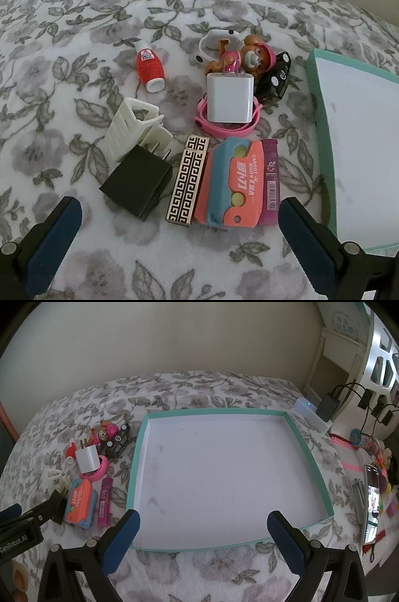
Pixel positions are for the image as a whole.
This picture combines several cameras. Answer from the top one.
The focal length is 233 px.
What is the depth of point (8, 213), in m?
0.187
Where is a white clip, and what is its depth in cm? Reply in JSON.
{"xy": [135, 130], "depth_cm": 17.5}
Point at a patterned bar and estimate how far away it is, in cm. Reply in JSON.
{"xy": [188, 181], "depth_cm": 18.9}
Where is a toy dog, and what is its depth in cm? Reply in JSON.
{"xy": [252, 56], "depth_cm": 21.8}
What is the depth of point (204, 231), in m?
0.183
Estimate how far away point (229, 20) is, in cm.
29.5
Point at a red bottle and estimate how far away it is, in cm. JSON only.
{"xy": [150, 66], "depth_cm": 24.0}
